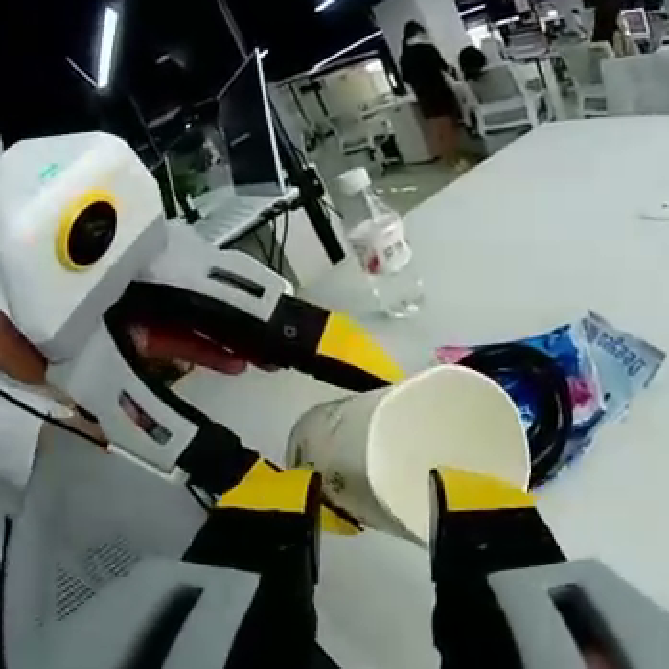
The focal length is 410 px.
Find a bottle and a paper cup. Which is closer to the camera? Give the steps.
Bottle: at (372, 225), depth: about 41.7 cm
Paper cup: at (376, 443), depth: about 10.4 cm
Comparison: 10.4 < 41.7
Closer to the camera: paper cup
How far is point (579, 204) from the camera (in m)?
0.539
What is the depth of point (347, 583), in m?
0.214
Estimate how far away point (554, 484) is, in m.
0.222
